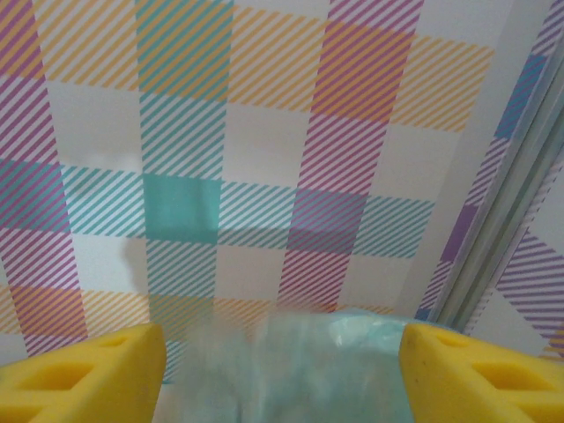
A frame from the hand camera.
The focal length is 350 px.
The distance from the camera to the spot at pixel (x=505, y=35) is 13.5 inches.
Going straight from the spot at pixel (x=252, y=176) to the spot at pixel (x=300, y=328) covers 7.4 inches.
The camera sees the spot at pixel (x=300, y=328) at a depth of 10.5 inches.
The depth of the spot at pixel (x=38, y=342) is 19.3 inches.
Comparing how far the spot at pixel (x=551, y=308) and the spot at pixel (x=412, y=369) are from the camera, the farther is the spot at pixel (x=551, y=308).
The camera sees the spot at pixel (x=68, y=131) at a depth of 14.0 inches.
